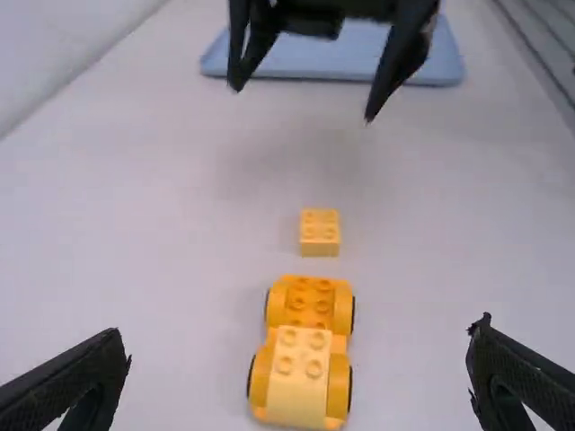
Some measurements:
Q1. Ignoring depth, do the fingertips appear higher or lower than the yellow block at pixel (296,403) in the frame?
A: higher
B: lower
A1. A

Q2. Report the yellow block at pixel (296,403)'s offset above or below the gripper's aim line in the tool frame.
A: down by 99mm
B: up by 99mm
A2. A

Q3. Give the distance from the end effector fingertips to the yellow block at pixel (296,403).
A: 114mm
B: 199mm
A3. A

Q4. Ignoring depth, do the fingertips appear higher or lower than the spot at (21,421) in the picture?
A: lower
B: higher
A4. B

